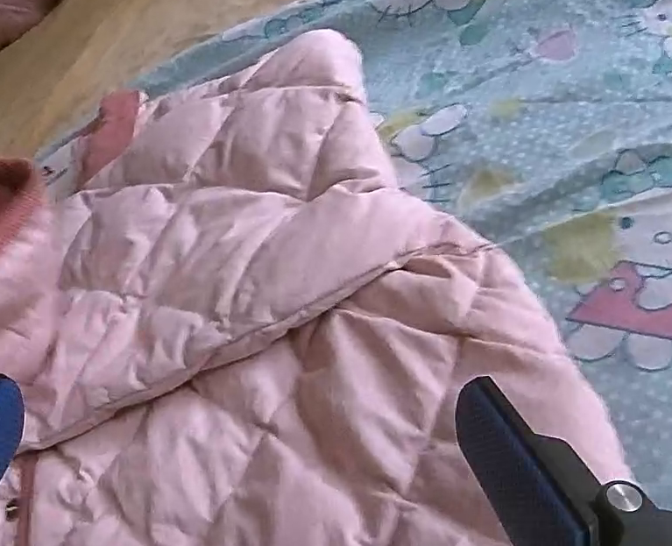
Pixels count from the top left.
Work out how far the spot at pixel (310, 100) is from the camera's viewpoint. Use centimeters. 27.7
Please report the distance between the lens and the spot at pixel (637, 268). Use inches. 8.0
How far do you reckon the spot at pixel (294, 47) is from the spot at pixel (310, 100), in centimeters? 5.7
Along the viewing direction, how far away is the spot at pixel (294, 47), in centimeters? 30.9
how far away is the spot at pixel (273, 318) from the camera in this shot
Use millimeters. 220
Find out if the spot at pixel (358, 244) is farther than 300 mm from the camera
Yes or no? no
